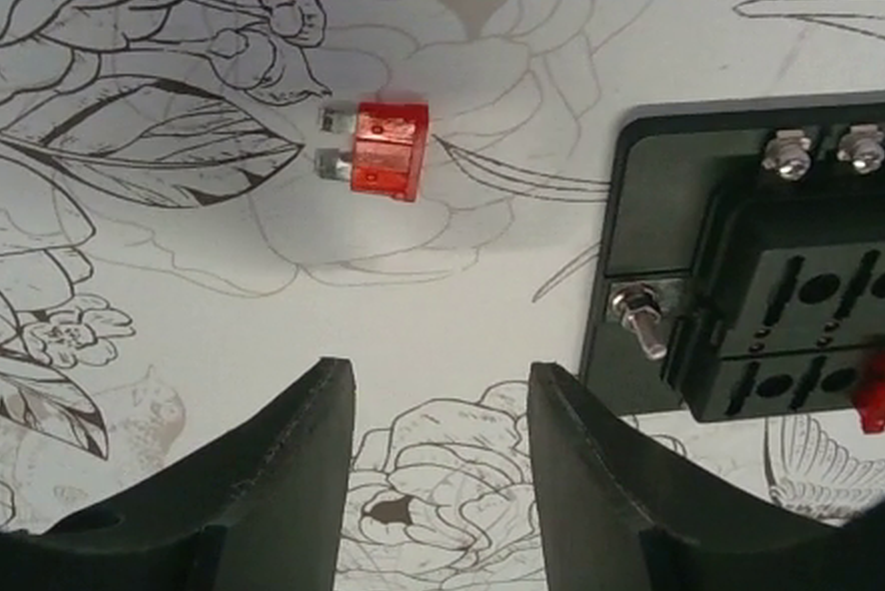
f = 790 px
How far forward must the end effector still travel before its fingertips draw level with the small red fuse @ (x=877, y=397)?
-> 0.3 inches
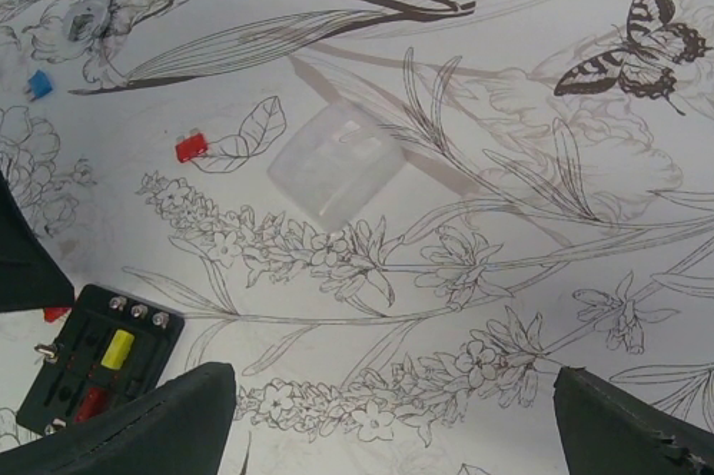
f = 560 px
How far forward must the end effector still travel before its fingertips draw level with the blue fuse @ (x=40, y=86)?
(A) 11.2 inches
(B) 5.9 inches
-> A
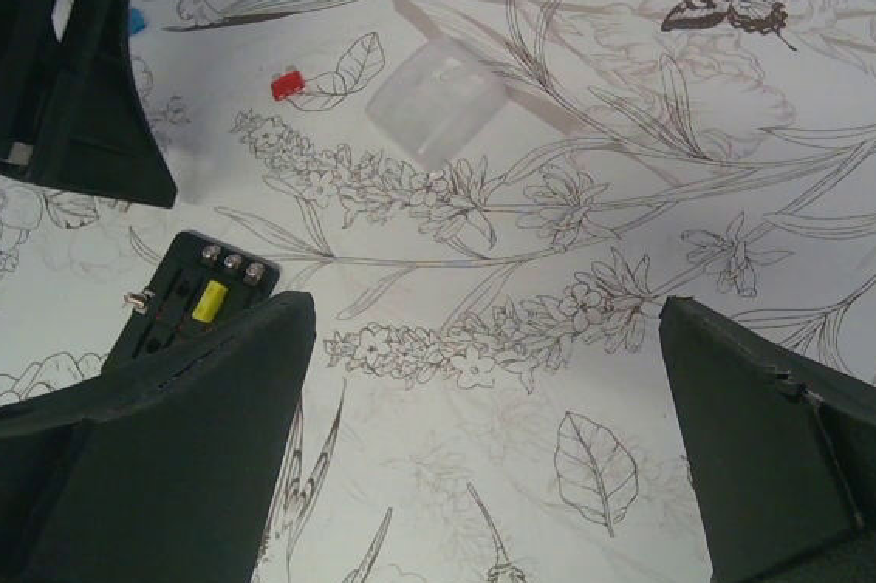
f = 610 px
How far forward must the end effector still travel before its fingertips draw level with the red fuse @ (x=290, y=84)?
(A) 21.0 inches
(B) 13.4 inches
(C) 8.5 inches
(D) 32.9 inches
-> C
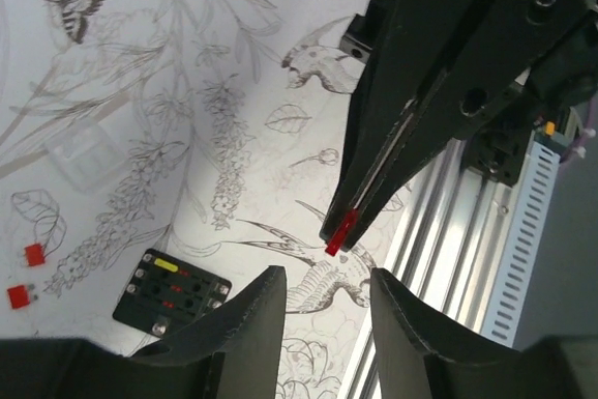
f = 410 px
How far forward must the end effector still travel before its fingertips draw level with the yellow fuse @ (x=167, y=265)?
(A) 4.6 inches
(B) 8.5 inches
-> A
